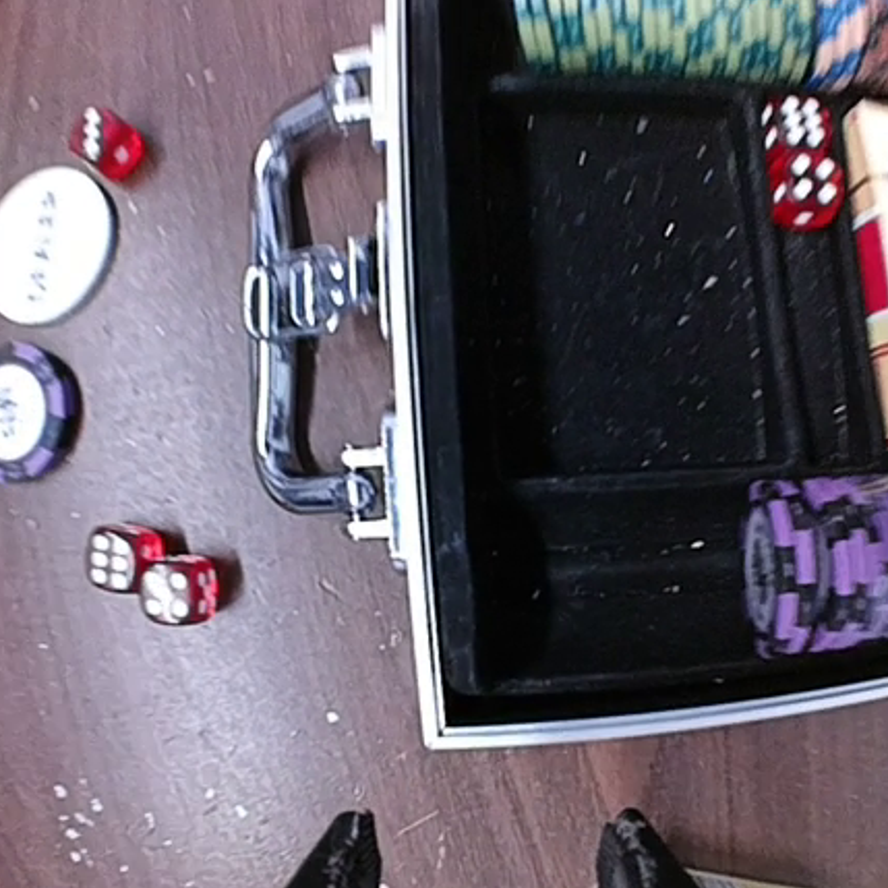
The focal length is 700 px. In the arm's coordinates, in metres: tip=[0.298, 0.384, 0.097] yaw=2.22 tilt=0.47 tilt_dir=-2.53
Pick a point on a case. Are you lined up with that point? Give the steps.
Case: at (617, 348)
Going straight down, the gripper lands at: (483, 740)
Error right in the image ~ 0.034 m
Error up in the image ~ 0.087 m
Image right, in the arm's axes = (cos(yaw), sin(yaw)) = (cos(2.22), sin(2.22)) = (-0.605, 0.797)
Image up, in the arm's axes = (-sin(yaw), cos(yaw)) = (-0.797, -0.605)
Move = error right * image right + error up * image up = 0.034 * (-0.605, 0.797) + 0.087 * (-0.797, -0.605) = (-0.090, -0.026) m
Target = tip + move = (0.298, 0.384) + (-0.090, -0.026) = (0.208, 0.358) m
Length of the move = sqrt((-0.090)**2 + (-0.026)**2) = 0.094 m
Lined up (within 0.02 m)? 0.094 >= 0.02, so no
